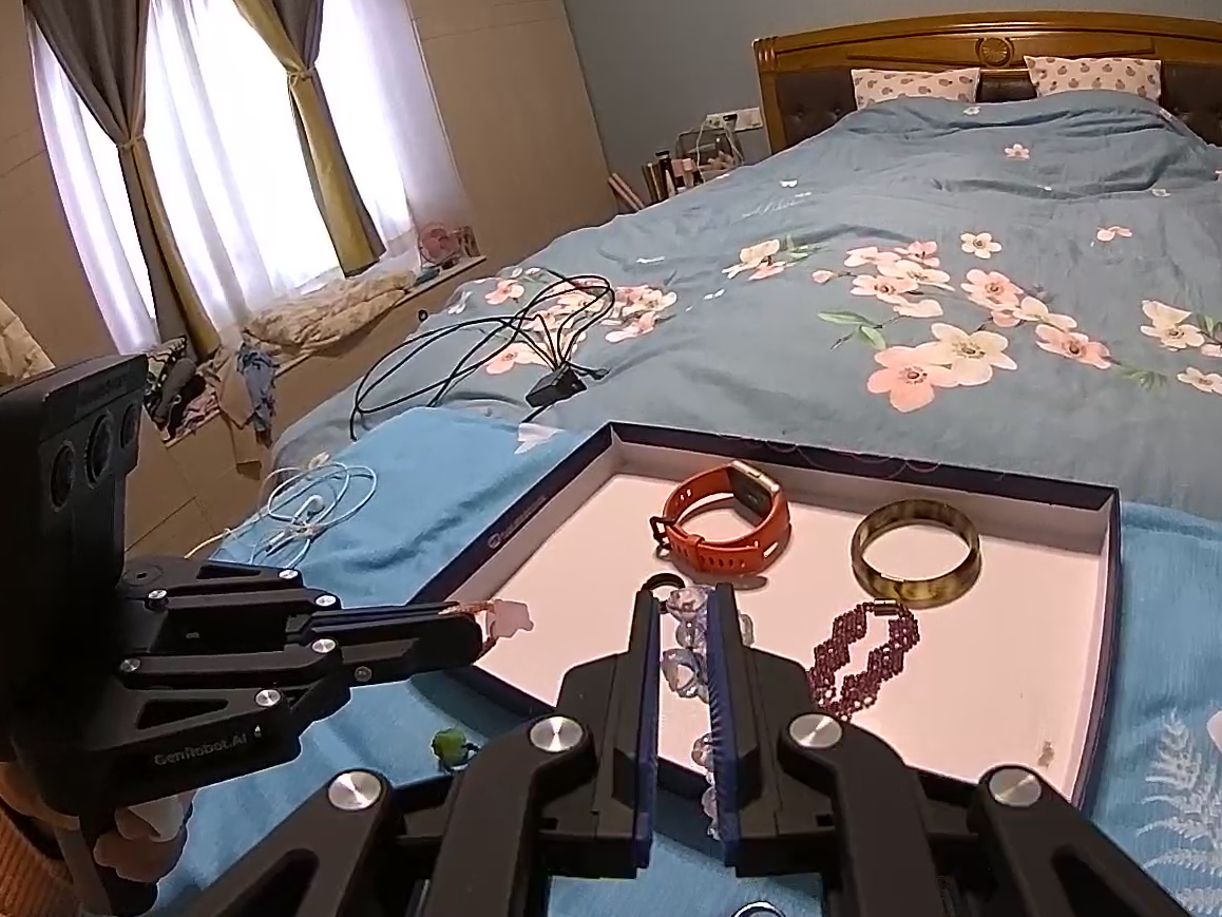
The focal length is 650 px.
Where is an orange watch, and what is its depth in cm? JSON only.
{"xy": [747, 484], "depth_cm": 33.9}
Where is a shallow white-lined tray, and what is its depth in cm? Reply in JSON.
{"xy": [1005, 675], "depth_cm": 22.1}
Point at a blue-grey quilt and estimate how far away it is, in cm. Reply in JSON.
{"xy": [1052, 284], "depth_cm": 70.9}
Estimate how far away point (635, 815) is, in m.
0.067
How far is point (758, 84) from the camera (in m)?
2.236
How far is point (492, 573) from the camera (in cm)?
33.6
